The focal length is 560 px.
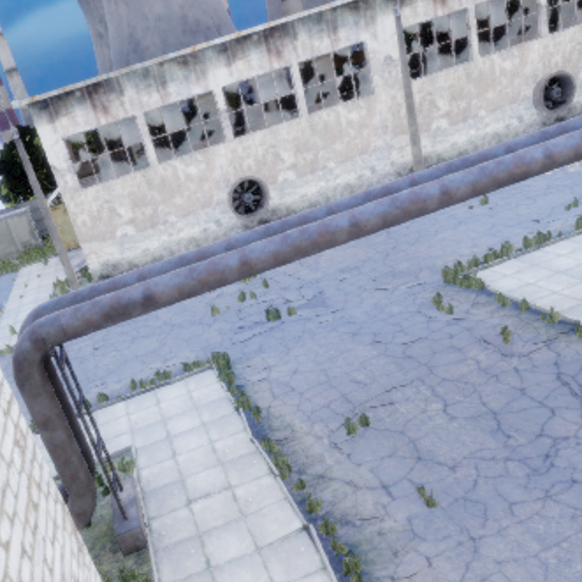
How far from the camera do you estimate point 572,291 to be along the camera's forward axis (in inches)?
709

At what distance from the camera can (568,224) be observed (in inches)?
902

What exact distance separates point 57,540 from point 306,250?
21.7 ft

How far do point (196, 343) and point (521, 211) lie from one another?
14.6m

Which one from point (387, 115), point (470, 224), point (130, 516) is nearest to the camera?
point (130, 516)

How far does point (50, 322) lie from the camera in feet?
30.9

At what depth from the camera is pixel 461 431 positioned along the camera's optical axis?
12994 mm

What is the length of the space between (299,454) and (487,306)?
8137 millimetres

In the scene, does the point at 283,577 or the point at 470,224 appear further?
the point at 470,224

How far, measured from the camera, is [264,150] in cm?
2985

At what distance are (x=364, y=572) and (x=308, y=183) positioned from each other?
23.8 meters

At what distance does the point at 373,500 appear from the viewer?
1145 cm

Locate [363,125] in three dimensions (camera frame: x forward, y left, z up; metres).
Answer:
(31.47, -3.49, 8.68)

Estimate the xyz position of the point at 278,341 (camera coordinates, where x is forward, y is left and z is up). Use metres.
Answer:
(18.94, 0.53, -1.72)

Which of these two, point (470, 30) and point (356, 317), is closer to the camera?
point (356, 317)

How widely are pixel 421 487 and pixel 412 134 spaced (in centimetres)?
1980

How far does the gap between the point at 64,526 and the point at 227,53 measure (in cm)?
2561

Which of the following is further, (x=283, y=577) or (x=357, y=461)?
(x=357, y=461)

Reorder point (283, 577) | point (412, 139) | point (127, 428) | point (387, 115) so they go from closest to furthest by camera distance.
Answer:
point (283, 577)
point (127, 428)
point (412, 139)
point (387, 115)

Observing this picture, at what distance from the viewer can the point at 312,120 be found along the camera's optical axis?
30351mm

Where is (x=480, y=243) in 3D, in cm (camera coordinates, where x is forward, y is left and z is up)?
(2310, -691, 173)

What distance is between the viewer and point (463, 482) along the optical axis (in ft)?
37.9

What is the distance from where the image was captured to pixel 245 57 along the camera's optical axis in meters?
28.2
